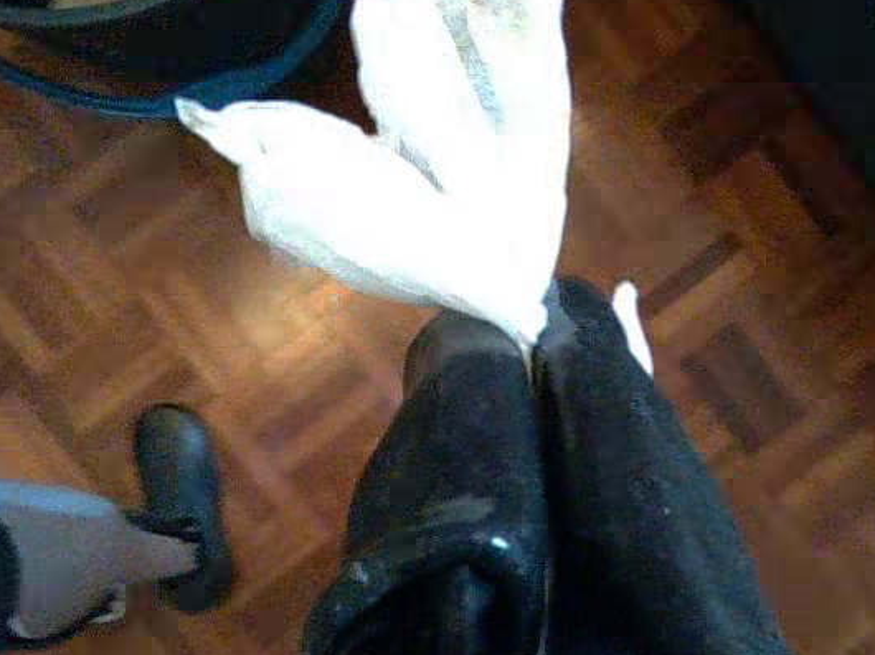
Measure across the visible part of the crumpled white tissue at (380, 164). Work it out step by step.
Physical size ≈ 4.3 cm
Endpoints: (233, 164), (567, 164)
Size in the image = 567 - 233 = 334 px
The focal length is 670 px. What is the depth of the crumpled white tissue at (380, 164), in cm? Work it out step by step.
Distance from the camera = focal length * physical size / size in the image = 670 * 4.3 / 334 = 8.6 cm
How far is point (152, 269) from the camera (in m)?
0.645
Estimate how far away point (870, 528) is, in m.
0.747
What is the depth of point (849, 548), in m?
0.747
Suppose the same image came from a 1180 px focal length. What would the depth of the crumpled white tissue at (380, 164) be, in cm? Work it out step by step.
Distance from the camera = focal length * physical size / size in the image = 1180 * 4.3 / 334 = 15.2 cm
